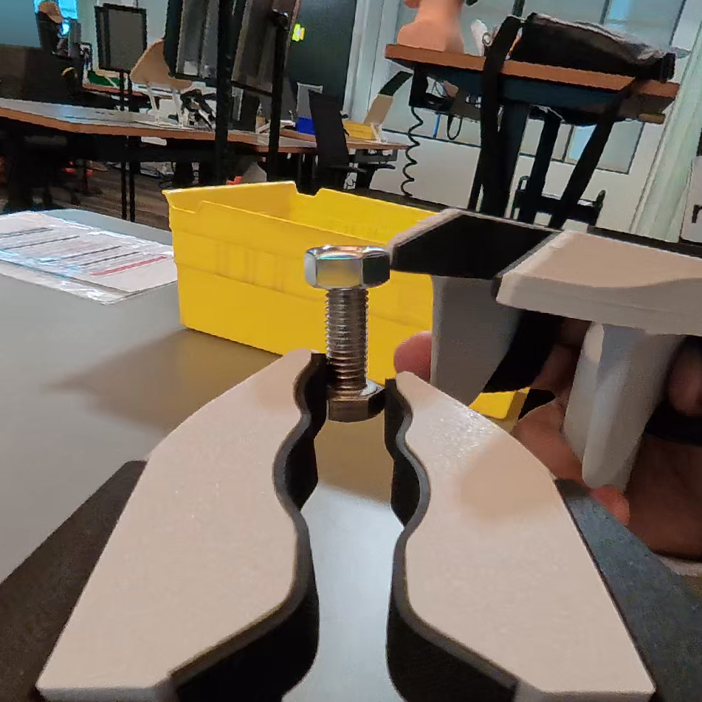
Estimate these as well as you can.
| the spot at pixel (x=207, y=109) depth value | 3.142 meters |
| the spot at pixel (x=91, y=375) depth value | 0.389 meters |
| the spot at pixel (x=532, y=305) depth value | 0.117 meters |
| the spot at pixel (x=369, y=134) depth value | 4.493 meters |
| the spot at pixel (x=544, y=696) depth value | 0.059 meters |
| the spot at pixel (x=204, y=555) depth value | 0.077 meters |
